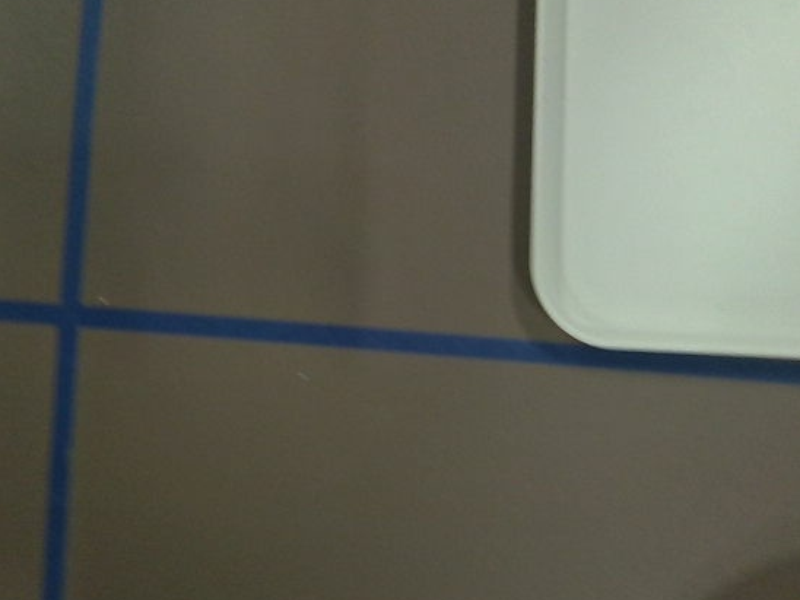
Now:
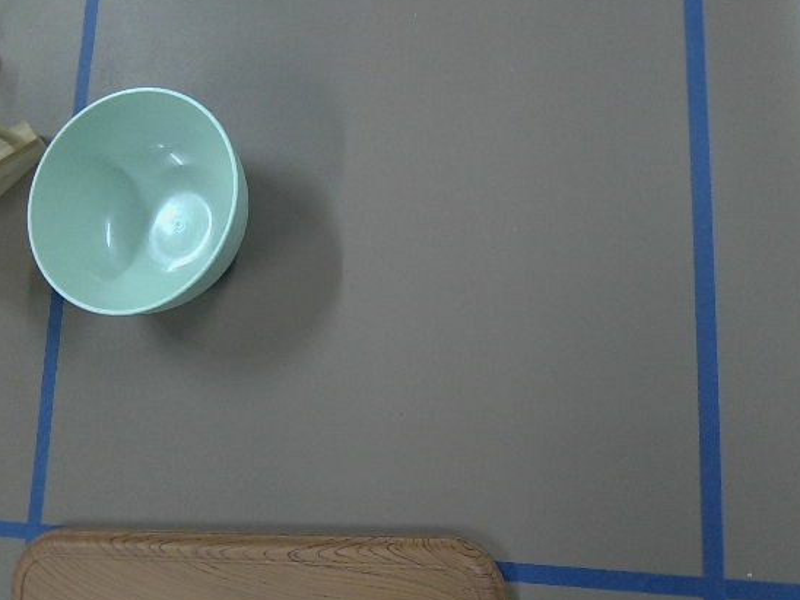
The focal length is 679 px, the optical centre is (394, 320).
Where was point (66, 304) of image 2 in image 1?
out of view
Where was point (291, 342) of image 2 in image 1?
out of view
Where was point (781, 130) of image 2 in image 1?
out of view
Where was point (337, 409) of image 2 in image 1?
out of view
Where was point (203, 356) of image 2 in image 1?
out of view
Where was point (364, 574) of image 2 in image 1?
out of view
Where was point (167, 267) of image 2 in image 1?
out of view
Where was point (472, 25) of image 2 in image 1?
out of view
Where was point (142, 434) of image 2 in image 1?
out of view
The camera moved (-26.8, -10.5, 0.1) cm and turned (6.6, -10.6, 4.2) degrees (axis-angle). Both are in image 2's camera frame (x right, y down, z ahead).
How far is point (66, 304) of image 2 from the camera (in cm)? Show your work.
In image 1: out of view, so can't triangulate
Depth by eye ≈ 45.1 cm
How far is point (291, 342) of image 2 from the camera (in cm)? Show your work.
In image 1: out of view, so can't triangulate
Depth by eye ≈ 41.1 cm
